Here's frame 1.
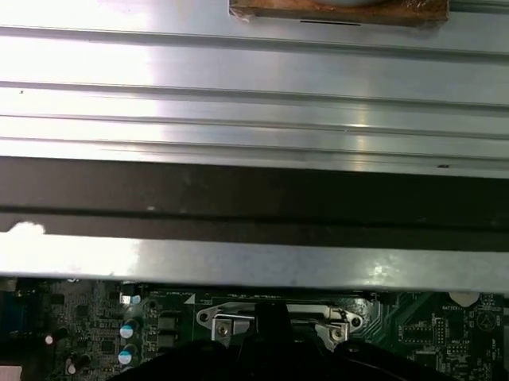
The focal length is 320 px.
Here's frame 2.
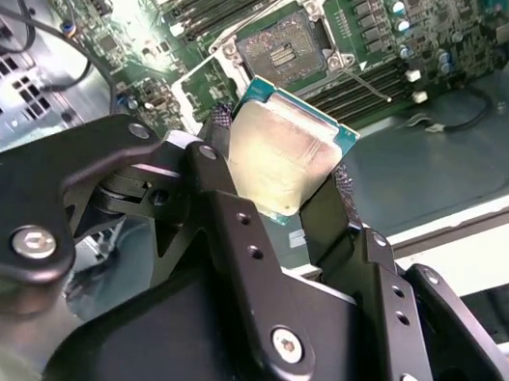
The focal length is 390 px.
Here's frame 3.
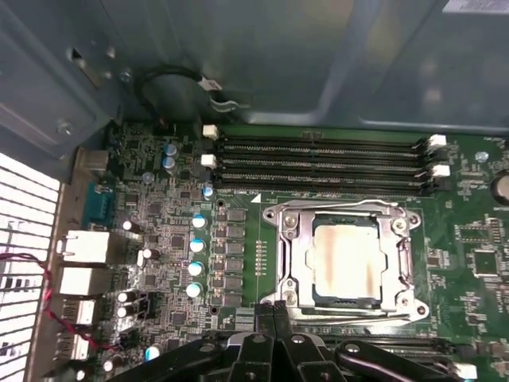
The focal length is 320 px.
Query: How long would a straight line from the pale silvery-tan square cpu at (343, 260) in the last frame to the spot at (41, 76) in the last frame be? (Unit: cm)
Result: Around 17.6 centimetres.
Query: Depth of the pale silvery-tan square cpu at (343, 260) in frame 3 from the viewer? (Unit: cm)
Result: Roughly 19.1 centimetres from the viewpoint.
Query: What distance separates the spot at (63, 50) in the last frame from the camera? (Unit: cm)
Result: It's about 12.4 centimetres away.
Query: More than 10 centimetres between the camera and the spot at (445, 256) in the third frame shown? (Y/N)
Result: Y.
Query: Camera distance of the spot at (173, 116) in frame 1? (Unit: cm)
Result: The camera is 23.0 centimetres from the spot at (173, 116) in frame 1.
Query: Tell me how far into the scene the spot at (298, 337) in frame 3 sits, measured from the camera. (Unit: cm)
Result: I'd say 11.3 centimetres.
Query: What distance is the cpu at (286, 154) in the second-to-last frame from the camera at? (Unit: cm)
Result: About 14.3 centimetres from the camera.
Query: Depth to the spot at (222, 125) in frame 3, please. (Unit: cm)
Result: It's 22.0 centimetres away.
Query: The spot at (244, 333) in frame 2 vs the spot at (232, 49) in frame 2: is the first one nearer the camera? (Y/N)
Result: Y.
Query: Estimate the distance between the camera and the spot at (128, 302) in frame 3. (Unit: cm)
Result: The spot at (128, 302) in frame 3 sits about 18.4 centimetres away.
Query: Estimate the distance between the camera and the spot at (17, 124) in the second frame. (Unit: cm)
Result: I'd estimate 29.6 centimetres.
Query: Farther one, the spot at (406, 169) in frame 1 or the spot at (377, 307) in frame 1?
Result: the spot at (406, 169) in frame 1
